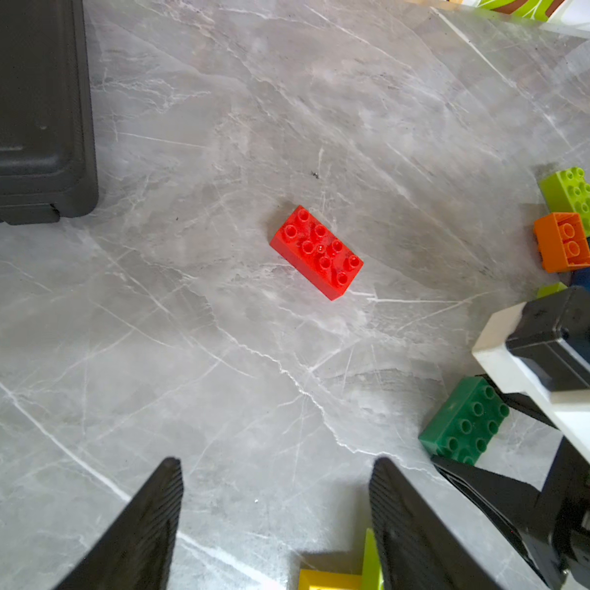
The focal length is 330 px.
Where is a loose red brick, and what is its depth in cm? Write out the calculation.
Pixel: (315, 251)
Opposite edges: (284, 223), (350, 284)
Span in pixels = sqrt((350 - 284)^2 + (284 - 223)^2) = 90 px
Actual span ≈ 6.2 cm
Distance from the camera = focal length * actual span / span in pixels = 330 * 6.2 / 90 = 22.7 cm
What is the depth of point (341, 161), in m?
0.285
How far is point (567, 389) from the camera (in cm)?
14.5
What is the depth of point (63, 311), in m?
0.210
